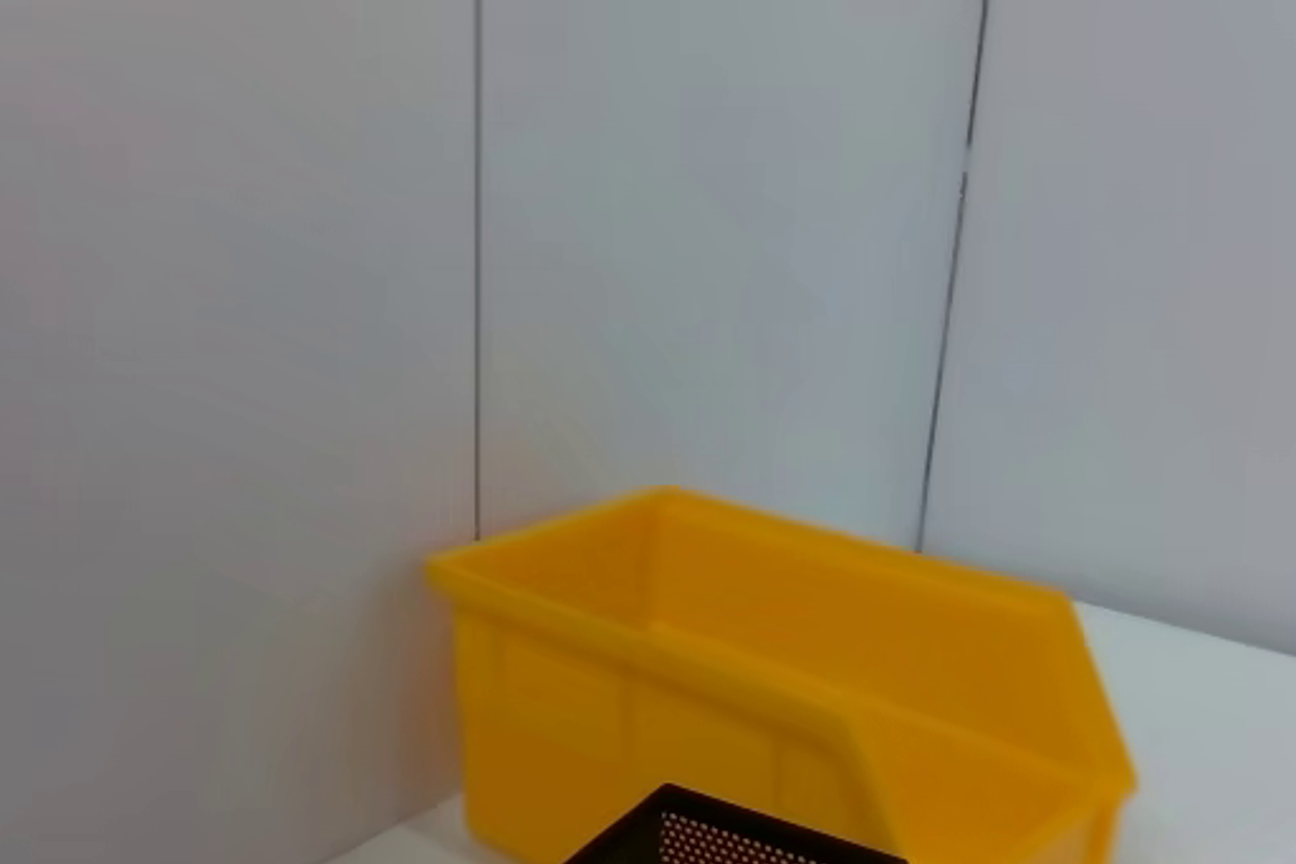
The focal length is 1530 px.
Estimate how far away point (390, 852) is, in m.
0.600
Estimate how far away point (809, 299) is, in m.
0.762
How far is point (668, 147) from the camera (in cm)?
64.4
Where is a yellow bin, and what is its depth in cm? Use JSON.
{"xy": [898, 701], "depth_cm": 58.6}
